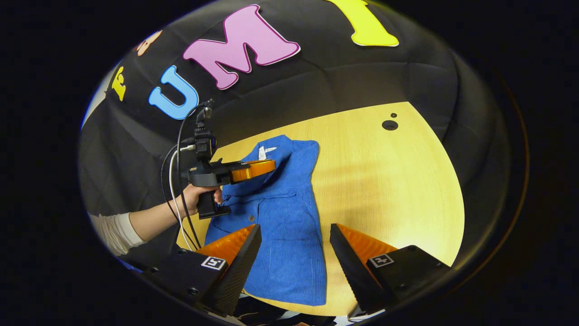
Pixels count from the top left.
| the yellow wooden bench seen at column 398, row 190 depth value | 25.9 cm |
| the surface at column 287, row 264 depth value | 26.1 cm |
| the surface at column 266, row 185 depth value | 44.8 cm |
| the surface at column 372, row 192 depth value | 29.2 cm |
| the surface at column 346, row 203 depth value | 30.9 cm |
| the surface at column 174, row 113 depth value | 54.0 cm |
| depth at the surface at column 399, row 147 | 32.0 cm |
